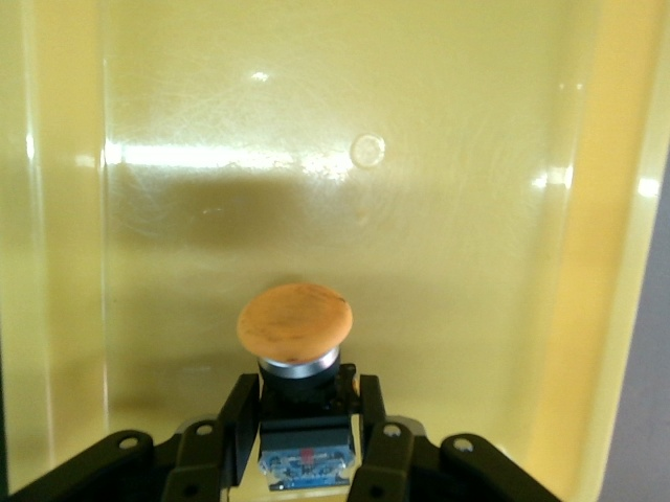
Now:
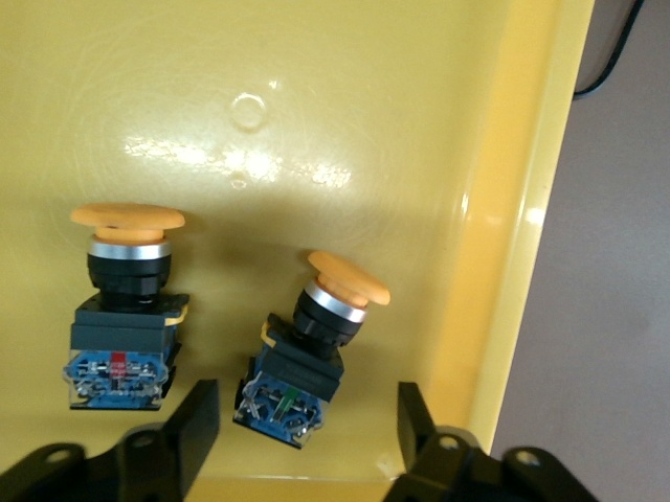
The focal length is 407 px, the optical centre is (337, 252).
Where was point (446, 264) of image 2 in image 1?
[548, 269]
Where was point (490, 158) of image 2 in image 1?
[587, 168]
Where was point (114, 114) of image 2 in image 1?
[246, 167]
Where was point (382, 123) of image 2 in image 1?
[487, 146]
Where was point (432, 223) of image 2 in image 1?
[535, 233]
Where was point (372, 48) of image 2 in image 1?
[474, 75]
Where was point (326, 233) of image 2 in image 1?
[441, 255]
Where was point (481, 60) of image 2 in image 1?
[572, 74]
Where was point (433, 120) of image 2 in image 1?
[532, 137]
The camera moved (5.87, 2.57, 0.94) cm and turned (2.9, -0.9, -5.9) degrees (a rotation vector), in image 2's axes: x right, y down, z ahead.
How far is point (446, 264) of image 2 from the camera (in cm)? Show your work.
Same point in image 1: (548, 269)
Lens distortion: small
Corrected for the turn = (548, 269) rotated by (-2.9, 0.9, 5.9) degrees = (553, 312)
Parallax in x = 553 - 446 = 107 px
Pixels from centre = 553 - 337 = 216 px
Depth = (focal length × move right - pixels from centre × move ahead) / parallax = (407 × 5.87 - 216 × 0.94) / 107 = (2389.09 - 203.04) / 107 = 2186.05 / 107 = 20.4 cm
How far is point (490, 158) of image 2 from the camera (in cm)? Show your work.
Same point in image 1: (587, 168)
Lens distortion: small
Corrected for the turn = (587, 168) rotated by (-2.9, 0.9, 5.9) degrees = (600, 215)
Parallax in x = 600 - 490 = 110 px
Pixels from centre = 600 - 337 = 263 px
Depth = (focal length × move right - pixels from centre × move ahead) / parallax = (407 × 5.87 - 263 × 0.94) / 110 = (2389.09 - 247.22) / 110 = 2141.87 / 110 = 19.5 cm
